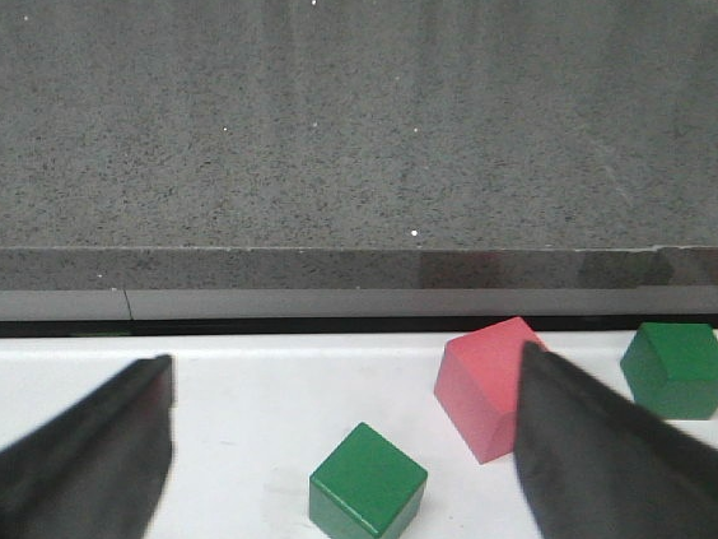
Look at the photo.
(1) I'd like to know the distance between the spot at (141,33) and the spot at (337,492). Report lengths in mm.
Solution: 512
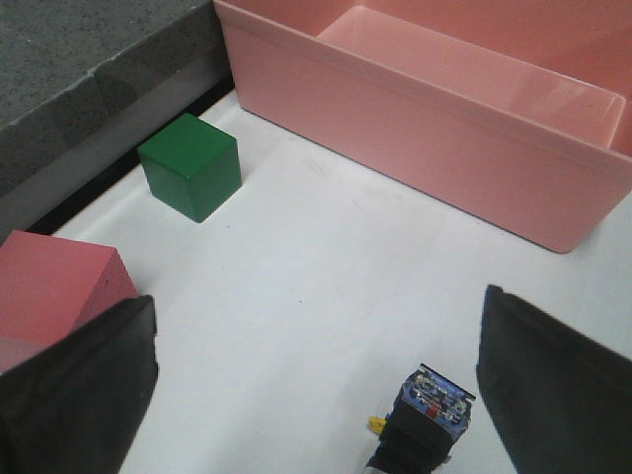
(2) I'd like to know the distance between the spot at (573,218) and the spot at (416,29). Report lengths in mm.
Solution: 306
